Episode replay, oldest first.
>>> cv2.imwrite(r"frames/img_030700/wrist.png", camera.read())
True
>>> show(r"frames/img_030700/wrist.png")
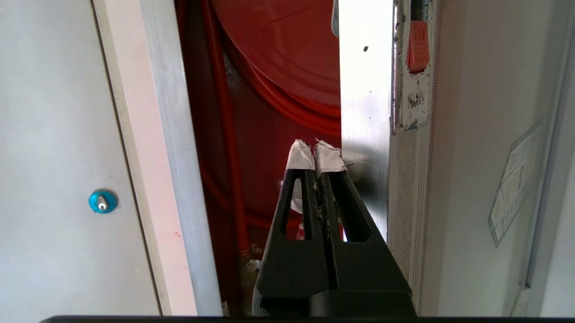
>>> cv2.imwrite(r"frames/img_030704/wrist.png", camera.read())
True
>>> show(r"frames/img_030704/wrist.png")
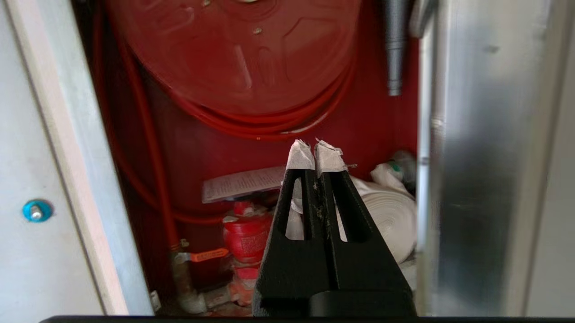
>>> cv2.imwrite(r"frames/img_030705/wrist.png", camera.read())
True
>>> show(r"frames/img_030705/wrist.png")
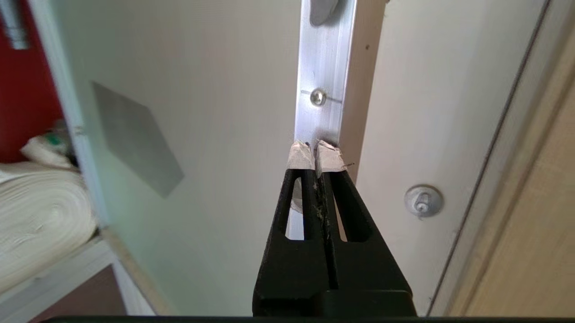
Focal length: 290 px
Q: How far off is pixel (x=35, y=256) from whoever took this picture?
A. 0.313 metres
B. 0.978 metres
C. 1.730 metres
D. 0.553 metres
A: D. 0.553 metres
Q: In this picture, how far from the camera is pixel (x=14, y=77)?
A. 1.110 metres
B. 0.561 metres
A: B. 0.561 metres
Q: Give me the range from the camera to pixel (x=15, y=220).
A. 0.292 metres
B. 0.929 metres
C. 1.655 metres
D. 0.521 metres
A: D. 0.521 metres
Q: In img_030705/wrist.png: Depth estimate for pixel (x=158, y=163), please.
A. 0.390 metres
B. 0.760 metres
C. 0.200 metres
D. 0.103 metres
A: A. 0.390 metres
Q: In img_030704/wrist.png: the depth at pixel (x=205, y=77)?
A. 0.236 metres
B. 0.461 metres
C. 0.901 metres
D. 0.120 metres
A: B. 0.461 metres
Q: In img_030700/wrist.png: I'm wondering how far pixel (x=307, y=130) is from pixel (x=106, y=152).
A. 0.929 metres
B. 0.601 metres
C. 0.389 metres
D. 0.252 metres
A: C. 0.389 metres
